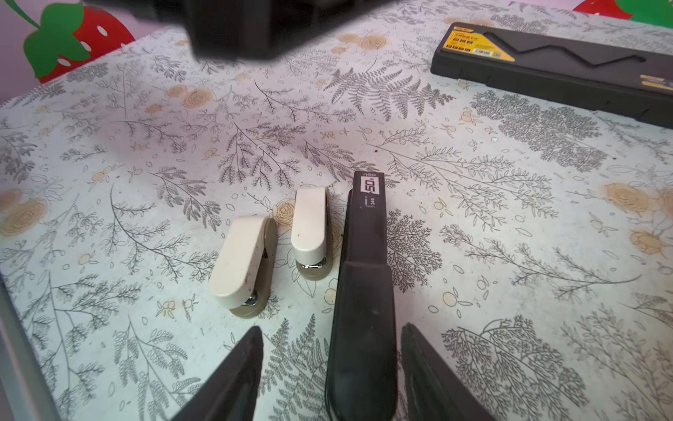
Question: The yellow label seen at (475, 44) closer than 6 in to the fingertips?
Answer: No.

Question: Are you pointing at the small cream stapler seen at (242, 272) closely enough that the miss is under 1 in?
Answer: No.

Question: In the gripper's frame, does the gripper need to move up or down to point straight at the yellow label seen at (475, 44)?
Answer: Up.

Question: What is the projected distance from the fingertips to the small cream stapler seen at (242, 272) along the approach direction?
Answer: About 1.9 in.

